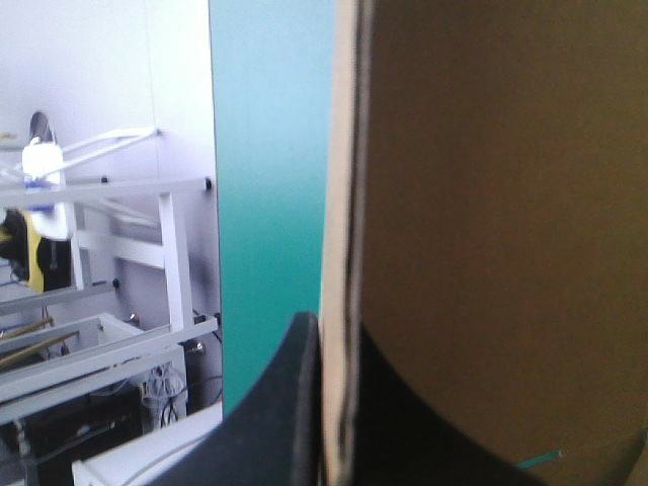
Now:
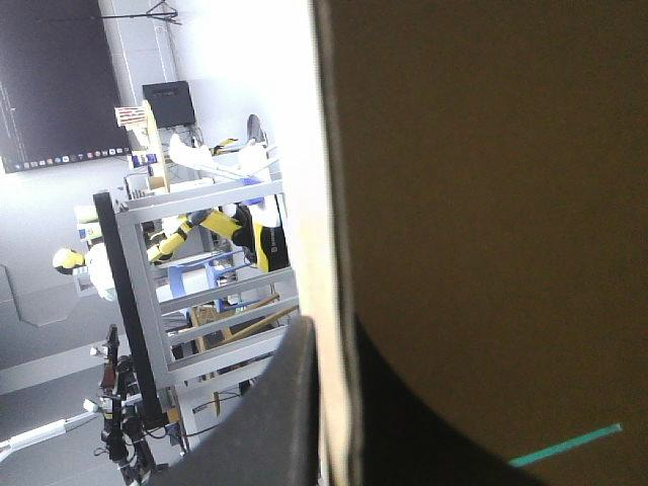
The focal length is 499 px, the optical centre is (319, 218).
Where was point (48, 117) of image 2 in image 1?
out of view
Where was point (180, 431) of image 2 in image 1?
out of view
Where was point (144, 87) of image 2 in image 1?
out of view
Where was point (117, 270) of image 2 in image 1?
out of view
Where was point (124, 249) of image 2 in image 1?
out of view
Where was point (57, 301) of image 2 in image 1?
out of view
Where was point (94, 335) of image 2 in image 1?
out of view
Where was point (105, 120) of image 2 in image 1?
out of view
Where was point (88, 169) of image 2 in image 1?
out of view
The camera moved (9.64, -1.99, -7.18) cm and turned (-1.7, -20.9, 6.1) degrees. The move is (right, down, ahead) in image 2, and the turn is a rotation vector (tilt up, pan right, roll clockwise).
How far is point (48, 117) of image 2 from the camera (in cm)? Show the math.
Match in image 1: out of view, so can't triangulate
Estimated depth: about 426.3 cm
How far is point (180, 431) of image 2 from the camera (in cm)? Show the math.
Match in image 1: out of view, so can't triangulate
Estimated depth: about 194.3 cm
